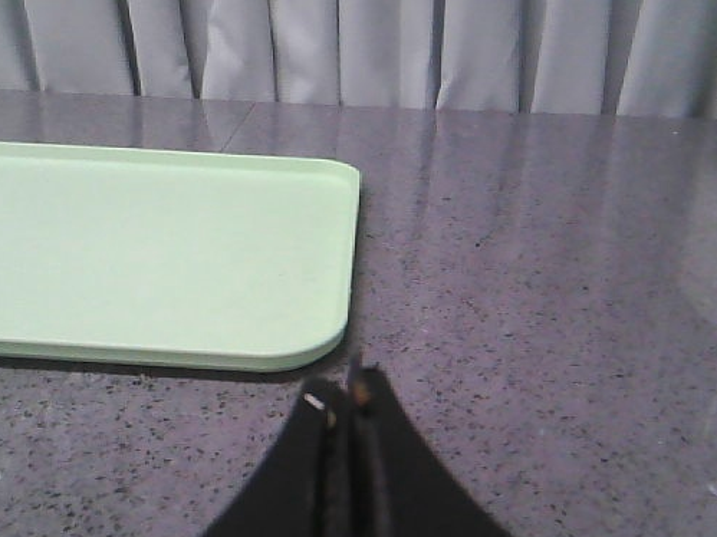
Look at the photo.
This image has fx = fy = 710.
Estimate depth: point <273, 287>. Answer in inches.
14 inches
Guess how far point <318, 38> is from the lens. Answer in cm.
71 centimeters
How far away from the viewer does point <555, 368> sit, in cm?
31 centimeters
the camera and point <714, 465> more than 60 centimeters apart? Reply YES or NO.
NO
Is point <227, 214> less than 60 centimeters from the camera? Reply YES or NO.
YES
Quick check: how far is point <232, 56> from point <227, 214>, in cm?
34 centimeters
